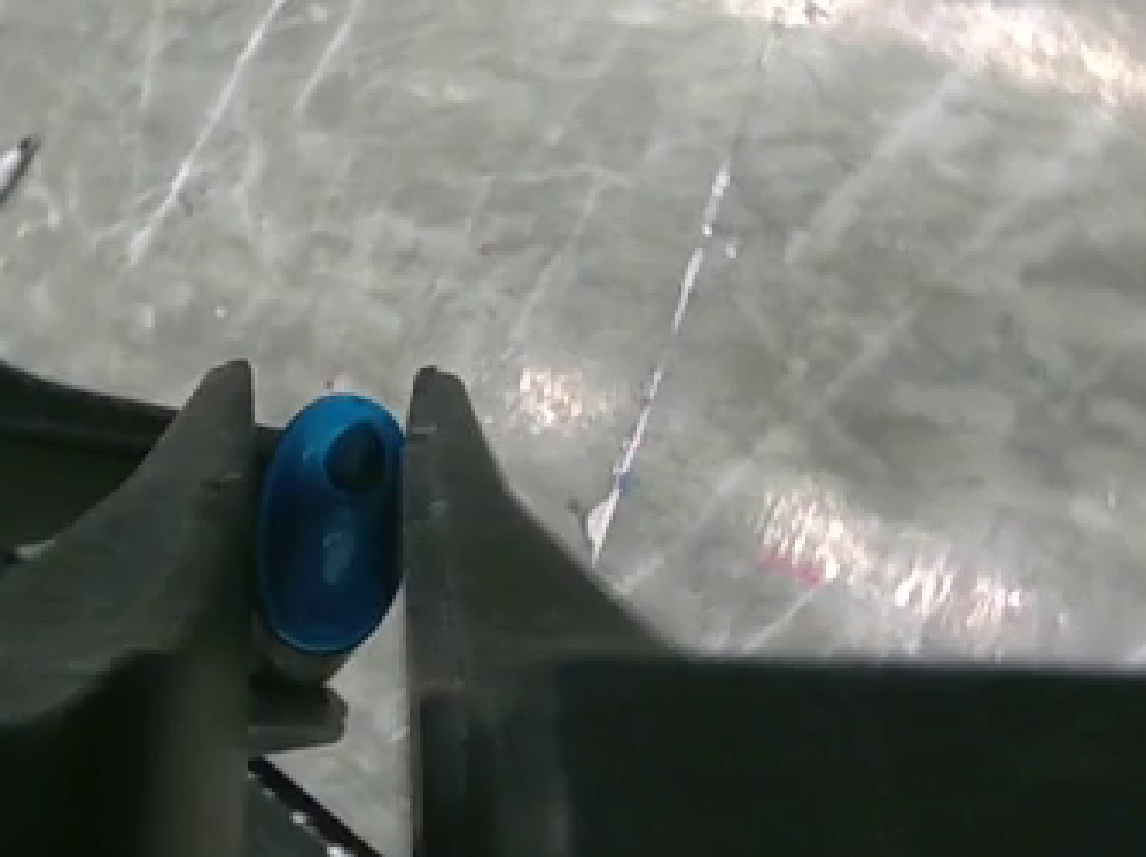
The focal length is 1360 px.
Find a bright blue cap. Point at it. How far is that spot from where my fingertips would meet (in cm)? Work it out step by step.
Where the fingertips would meet: at (336, 408), depth ≈ 14.9 cm
Bright blue cap: at (332, 521), depth ≈ 12.4 cm
Forward = object depth - fingertip depth = 12.4 - 14.9 = -2.5 cm
Right of the fingertips ≈ 0.1 cm
Down from the fingertips ≈ 0.7 cm
Total distance = √(forward² + right² + down²) = √((-2.5)² + 0.1² + 0.7²) = 2.6 cm
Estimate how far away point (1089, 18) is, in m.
0.278
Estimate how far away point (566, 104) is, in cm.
35.6
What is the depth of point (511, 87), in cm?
36.8
